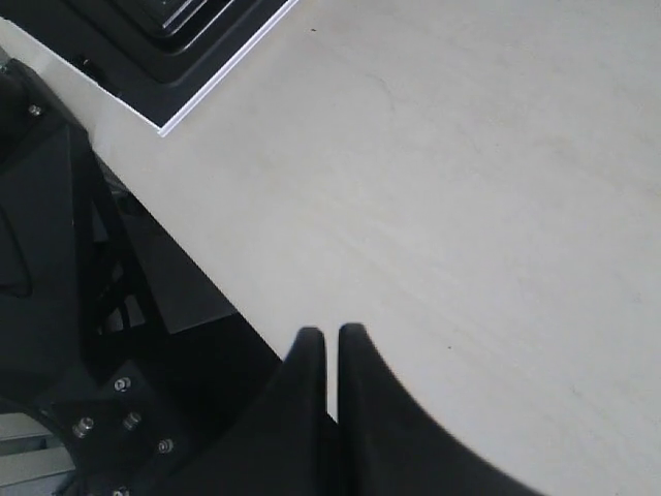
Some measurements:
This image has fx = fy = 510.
The camera sees the point at (317, 74) at a depth of 0.41 meters.
From the lens, the point at (395, 238) is about 0.35 meters away.
Of the point at (655, 392) and the point at (646, 26), the one with the larger depth is the point at (646, 26).
